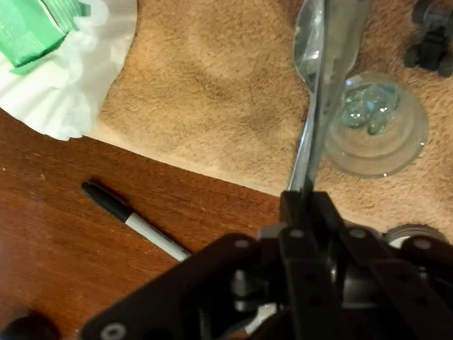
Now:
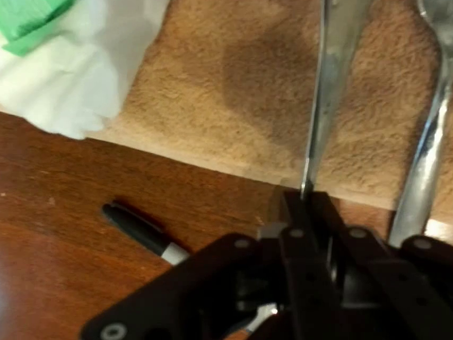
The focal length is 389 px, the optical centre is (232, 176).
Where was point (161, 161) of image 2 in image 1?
[126, 153]
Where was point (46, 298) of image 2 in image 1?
[37, 249]
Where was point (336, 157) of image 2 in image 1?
[246, 160]
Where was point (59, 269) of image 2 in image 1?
[48, 228]
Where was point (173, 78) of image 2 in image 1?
[134, 96]
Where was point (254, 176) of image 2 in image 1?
[192, 169]
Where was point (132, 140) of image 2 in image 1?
[104, 137]
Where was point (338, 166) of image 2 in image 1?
[248, 167]
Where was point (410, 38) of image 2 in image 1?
[292, 86]
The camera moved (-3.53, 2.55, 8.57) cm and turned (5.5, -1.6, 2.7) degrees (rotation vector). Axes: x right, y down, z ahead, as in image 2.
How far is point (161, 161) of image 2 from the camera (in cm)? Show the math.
Match in image 1: (126, 153)
Lens distortion: small
Without the rotation = (126, 153) rotated by (-5.5, 1.6, -2.7) degrees = (138, 195)
Shift in y = 195 - 161 = 34 px
Pixels from centre = 195 - 176 = 19 px
Depth = (focal length × move down - pixels from centre × move ahead) / shift = (389 × 2.55 - 19 × 8.57) / 34 = (991.95 - 162.83) / 34 = 829.12 / 34 = 24.4 cm
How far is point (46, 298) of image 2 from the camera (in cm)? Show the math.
Match in image 1: (37, 249)
Lens distortion: small
Without the rotation = (37, 249) rotated by (-5.5, 1.6, -2.7) degrees = (50, 296)
Shift in x = 50 - 46 = 4 px, too small to triangulate
Depth by eye ≈ 32.5 cm
